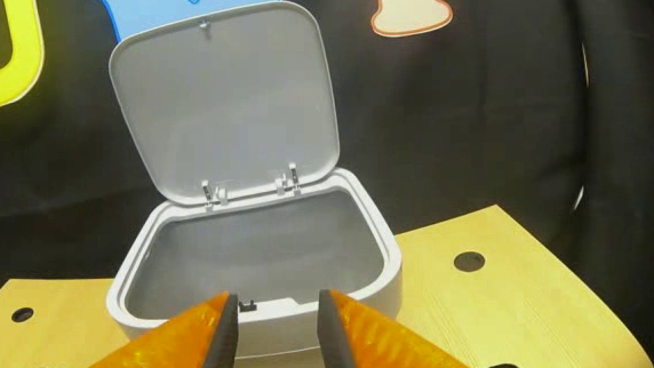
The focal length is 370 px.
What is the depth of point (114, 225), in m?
0.670
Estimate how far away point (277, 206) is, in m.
0.361
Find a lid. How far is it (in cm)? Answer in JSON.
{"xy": [222, 80], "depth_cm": 31.8}
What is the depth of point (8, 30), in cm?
53.0
